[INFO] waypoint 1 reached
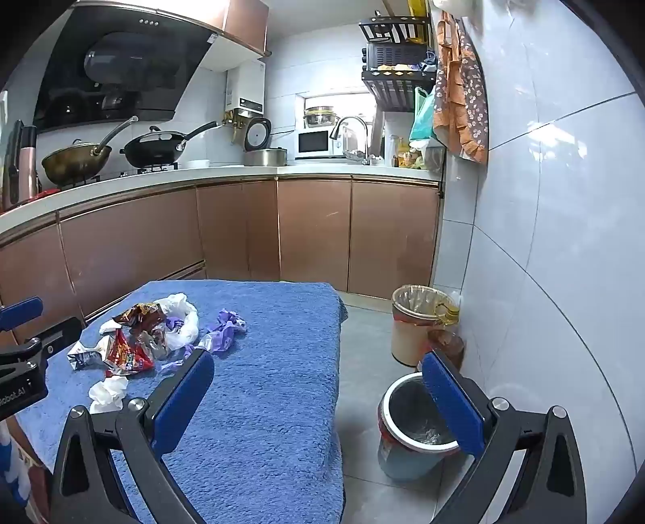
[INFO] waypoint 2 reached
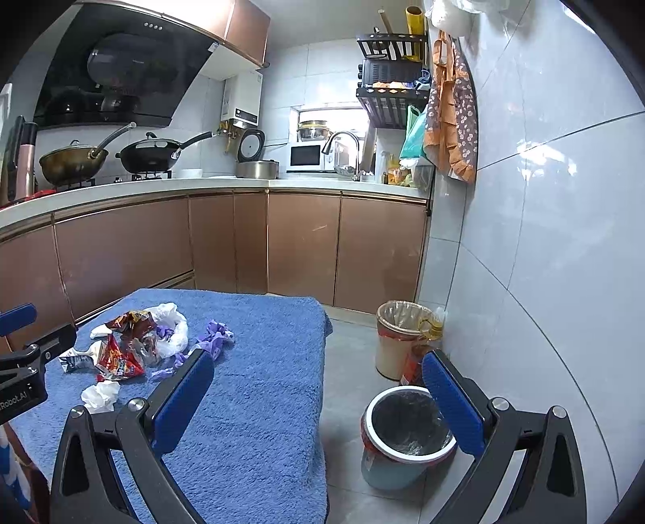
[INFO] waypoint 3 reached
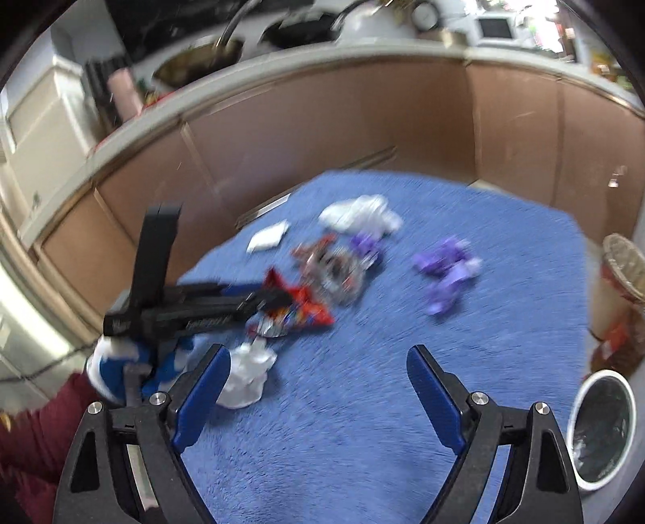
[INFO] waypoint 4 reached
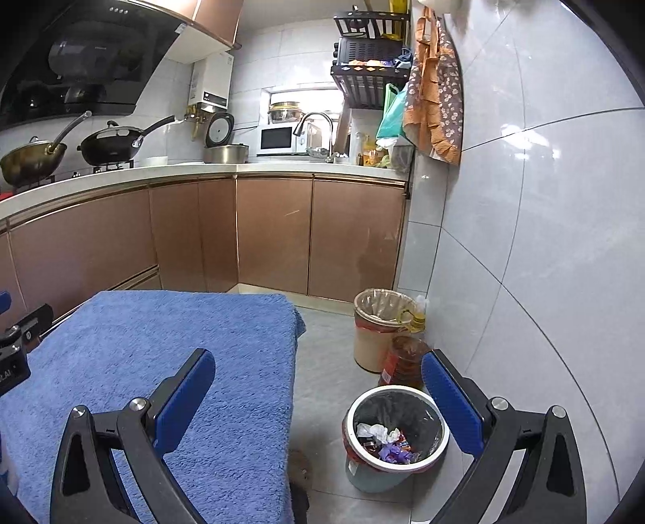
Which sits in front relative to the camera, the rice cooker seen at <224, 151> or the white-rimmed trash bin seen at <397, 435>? The white-rimmed trash bin.
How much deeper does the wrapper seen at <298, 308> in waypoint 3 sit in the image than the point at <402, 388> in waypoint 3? 6.8 centimetres, approximately.
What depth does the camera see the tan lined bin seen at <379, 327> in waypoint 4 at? Around 85.6 centimetres.
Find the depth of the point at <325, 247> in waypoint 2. It's about 135.4 centimetres away.
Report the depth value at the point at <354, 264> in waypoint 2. 132.6 centimetres from the camera.
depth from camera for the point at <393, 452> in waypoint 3 Close to 15.6 centimetres.
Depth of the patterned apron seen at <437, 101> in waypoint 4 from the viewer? About 62.6 centimetres from the camera.
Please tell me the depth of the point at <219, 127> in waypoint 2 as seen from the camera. Close to 148.4 centimetres.
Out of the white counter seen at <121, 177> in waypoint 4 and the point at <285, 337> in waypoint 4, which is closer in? I'd say the point at <285, 337> in waypoint 4.
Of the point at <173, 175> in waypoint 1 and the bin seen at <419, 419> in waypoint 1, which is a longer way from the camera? The point at <173, 175> in waypoint 1, it's more distant.
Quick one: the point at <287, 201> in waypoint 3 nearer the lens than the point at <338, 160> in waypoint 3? Yes
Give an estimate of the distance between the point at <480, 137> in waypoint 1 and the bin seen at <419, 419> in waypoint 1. approx 93.4 centimetres
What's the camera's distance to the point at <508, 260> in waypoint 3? Close to 24.3 centimetres.
